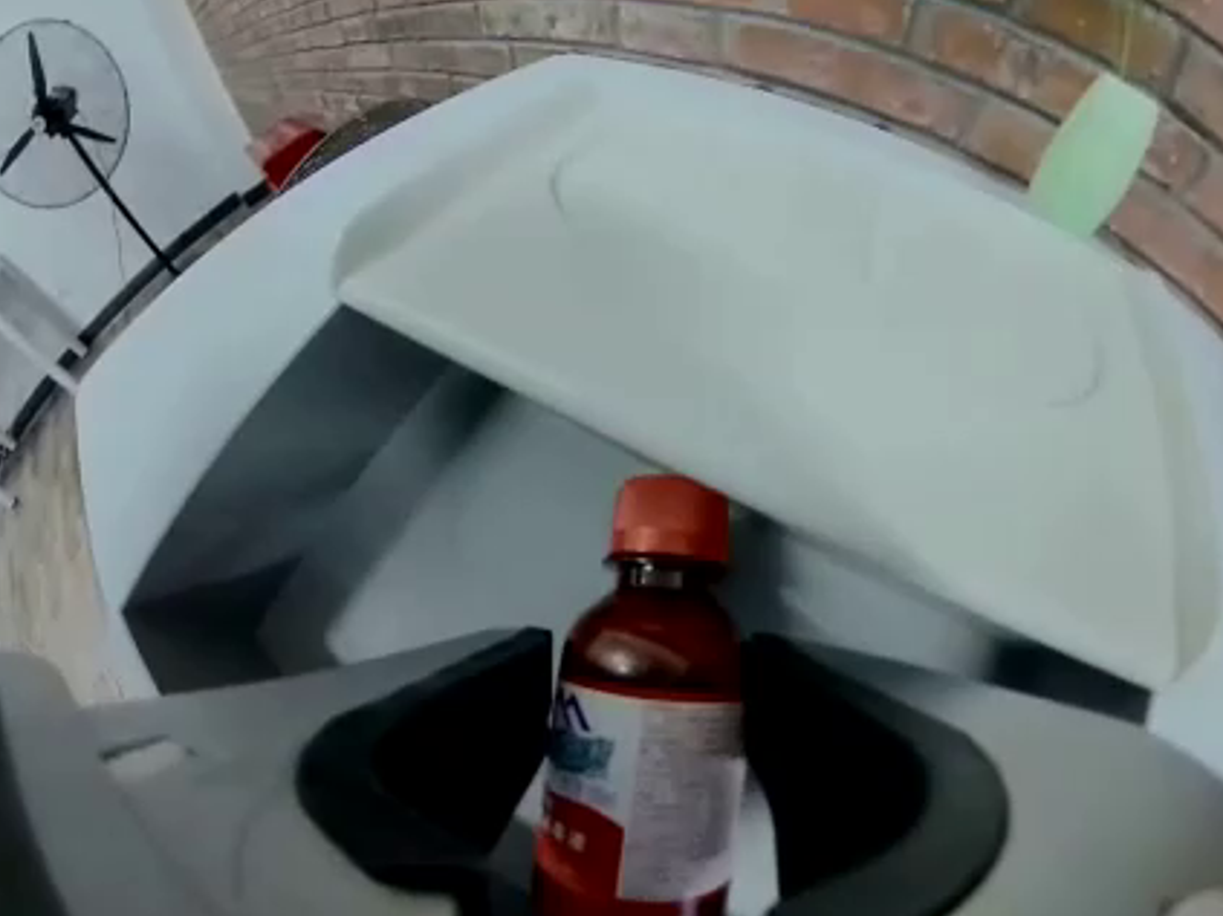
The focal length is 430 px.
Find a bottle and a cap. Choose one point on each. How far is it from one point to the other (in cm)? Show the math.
Bottle: at (611, 712), depth ≈ 7.4 cm
Cap: at (663, 512), depth ≈ 9.3 cm
Offset in the image plane ≈ 3.7 cm
Depth offset = 9.3 - 7.4 = 1.9 cm
Straight-line distance = √(offset in the image plane² + depth offset²) = √(3.7² + 1.9²) = 4.2 cm
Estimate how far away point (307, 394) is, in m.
0.116
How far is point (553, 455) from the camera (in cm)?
16.1
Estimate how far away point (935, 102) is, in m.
0.280
